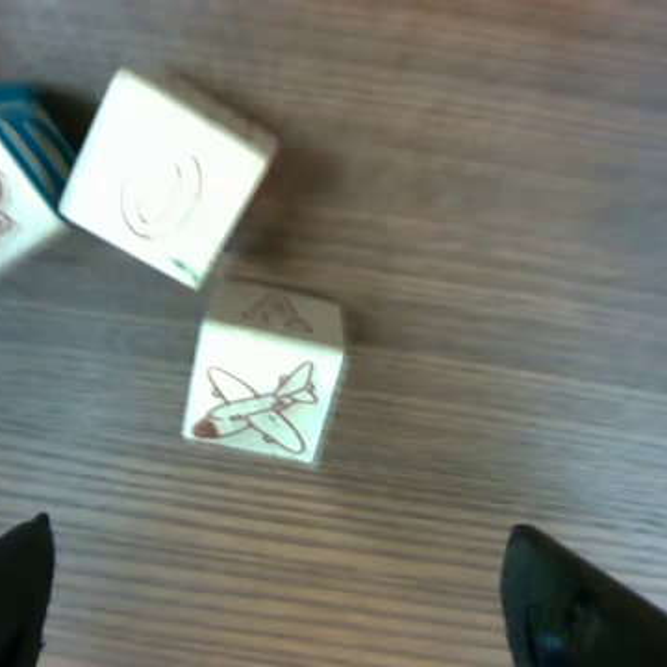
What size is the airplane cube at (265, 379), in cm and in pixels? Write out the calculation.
True size: about 3.7 cm
Endpoints: (252, 450), (282, 292)
Size in pixels = sqrt((282 - 252)^2 + (450 - 292)^2) = 161 px
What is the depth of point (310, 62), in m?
0.126
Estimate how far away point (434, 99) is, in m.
0.128
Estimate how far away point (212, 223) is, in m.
0.111
